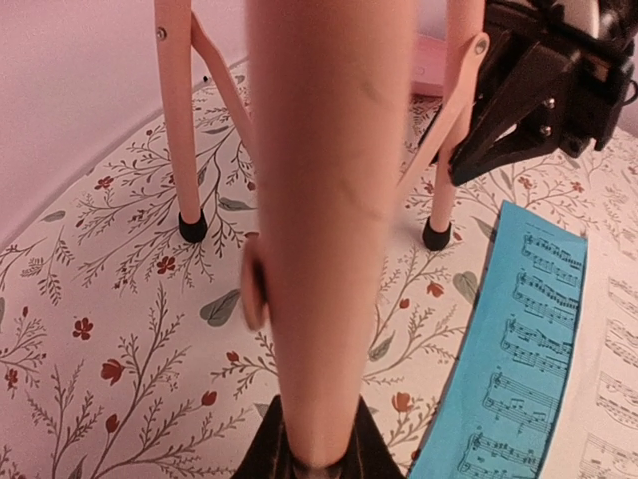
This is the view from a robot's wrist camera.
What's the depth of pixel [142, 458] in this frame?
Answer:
14.0 cm.
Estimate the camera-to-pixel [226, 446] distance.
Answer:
15.0 cm.
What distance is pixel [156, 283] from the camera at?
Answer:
20.8 cm.
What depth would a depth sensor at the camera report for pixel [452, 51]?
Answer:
10.2 cm.
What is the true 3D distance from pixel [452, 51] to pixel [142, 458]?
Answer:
23.5 cm.
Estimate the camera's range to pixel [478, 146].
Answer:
13.8 cm.
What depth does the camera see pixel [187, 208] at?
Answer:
20.0 cm.
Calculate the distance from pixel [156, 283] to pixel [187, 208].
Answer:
5.6 cm.
